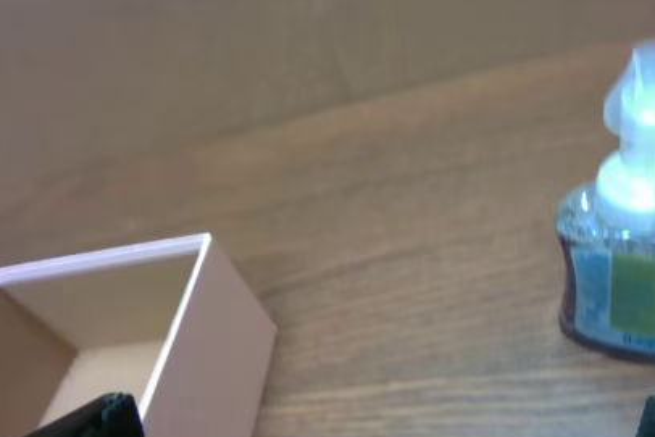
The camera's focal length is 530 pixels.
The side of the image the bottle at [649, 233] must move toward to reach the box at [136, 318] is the left.
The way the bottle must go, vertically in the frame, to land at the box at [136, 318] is down.
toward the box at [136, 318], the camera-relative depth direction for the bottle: farther
